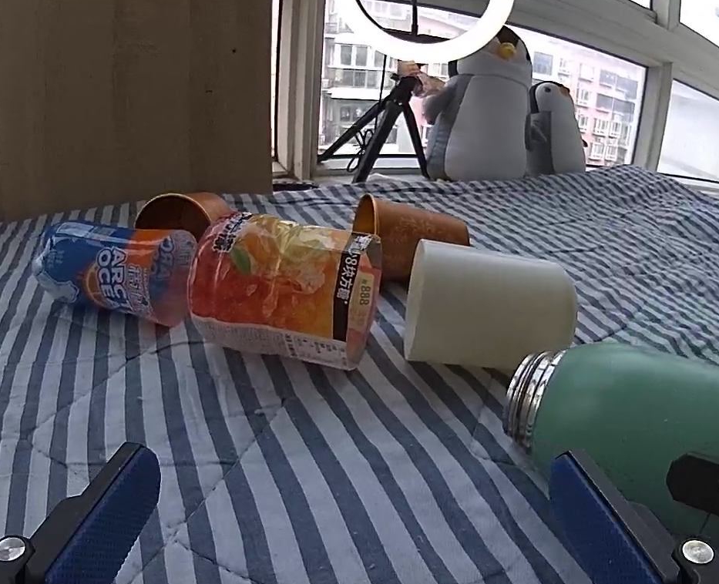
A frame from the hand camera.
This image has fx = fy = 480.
Camera-to-orange-label bottle @ (284, 295) range? [inches] Roughly 9.5 in
Can you tell if the blue-and-orange bottle @ (115, 276) is more than 5 in away from the camera? (Y/N) Y
The wooden board @ (92, 75) further away than the green cup @ (639, 438)? (Y/N) Y
For this photo, is the striped bedspread @ (277, 515) or the white cup @ (488, 314) closer to the camera? The striped bedspread
distance camera point (566, 567)
[inches] Roughly 6.2 in
Find the depth of point (201, 88). [inches] Roughly 21.6 in
Depth estimate for point (199, 56), please. [inches] Roughly 21.0 in
Point (354, 194): less than 16 in from camera? (Y/N) N
